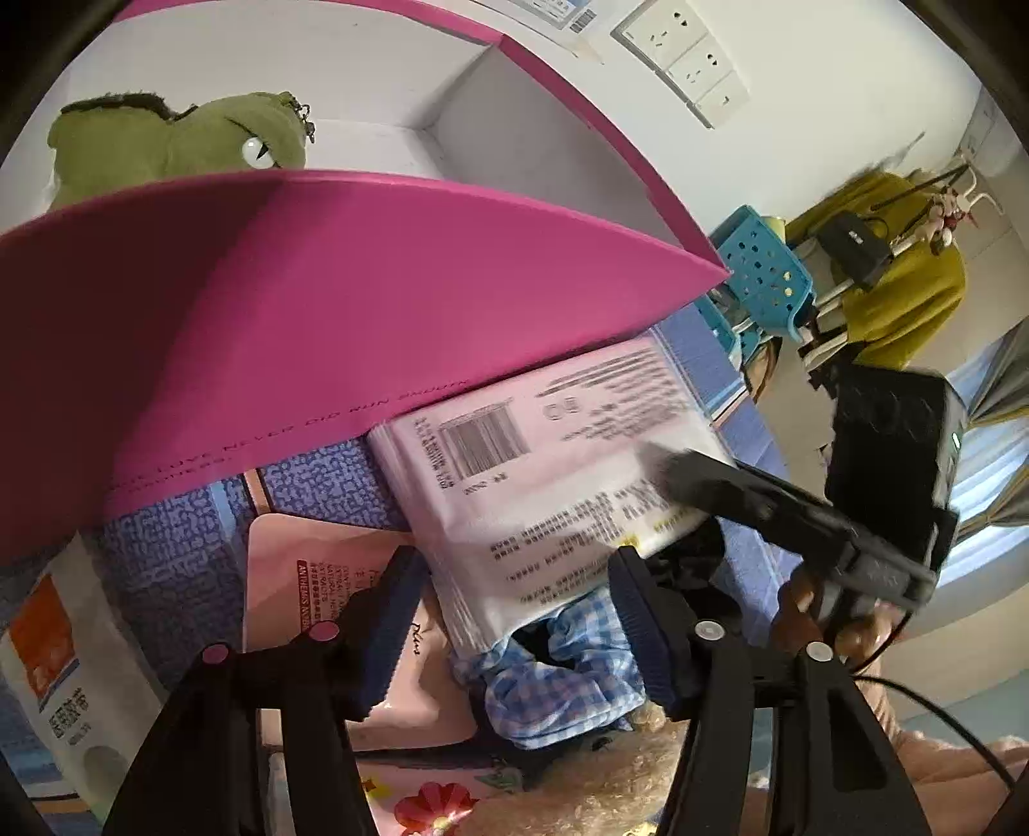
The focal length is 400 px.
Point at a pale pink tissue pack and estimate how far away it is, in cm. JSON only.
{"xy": [547, 476], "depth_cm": 12.9}
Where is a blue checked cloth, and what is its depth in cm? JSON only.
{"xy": [564, 676], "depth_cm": 10.3}
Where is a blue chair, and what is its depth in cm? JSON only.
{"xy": [764, 276], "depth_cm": 63.3}
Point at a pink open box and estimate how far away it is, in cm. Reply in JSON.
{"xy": [335, 296], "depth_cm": 5.4}
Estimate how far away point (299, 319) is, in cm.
5.4
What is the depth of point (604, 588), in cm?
12.1
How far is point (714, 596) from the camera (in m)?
0.15
